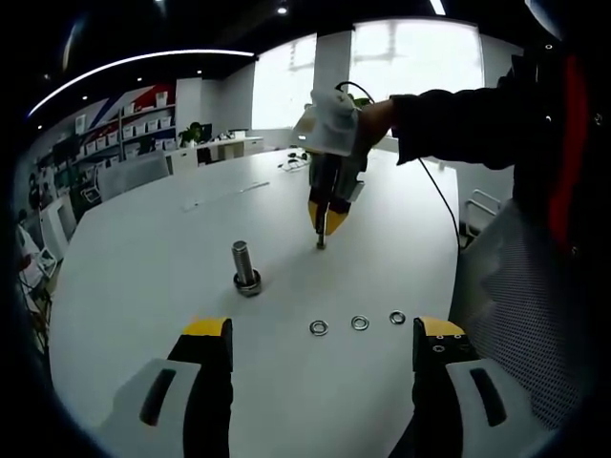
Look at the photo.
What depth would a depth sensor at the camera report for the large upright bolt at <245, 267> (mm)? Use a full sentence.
The camera is separated from the large upright bolt at <245, 267> by 215 millimeters.
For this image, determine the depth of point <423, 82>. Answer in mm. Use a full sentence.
The picture puts point <423, 82> at a depth of 1671 millimeters.
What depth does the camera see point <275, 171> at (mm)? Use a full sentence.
Measured from the camera, point <275, 171> is 789 millimeters away.
